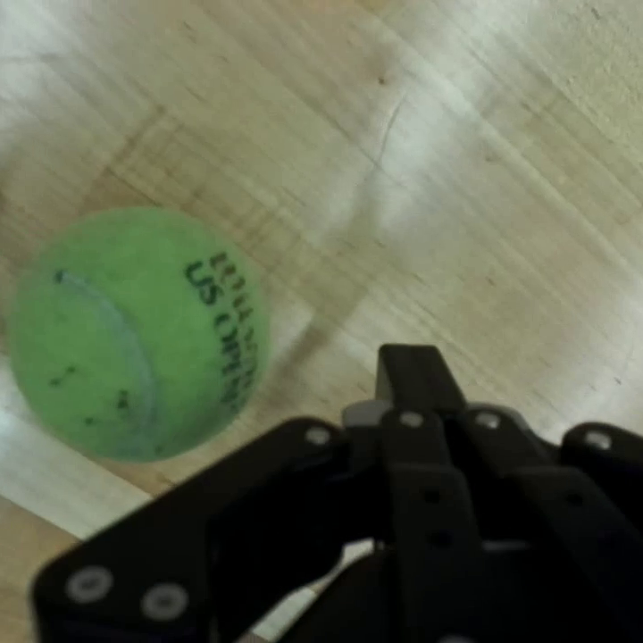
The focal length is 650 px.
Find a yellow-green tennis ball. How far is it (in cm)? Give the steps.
Pixel: (140, 335)
Edge pixels: (22, 393), (251, 275)
Apparent span = √((251 − 22)² + (393 − 275)²) = 258 px
Real span ≈ 6.0 cm
Distance from the camera = focal length × real span / apparent span = 650 × 6.0 / 258 = 15.1 cm
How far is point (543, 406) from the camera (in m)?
0.235
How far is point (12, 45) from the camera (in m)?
0.178
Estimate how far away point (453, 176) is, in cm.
20.6
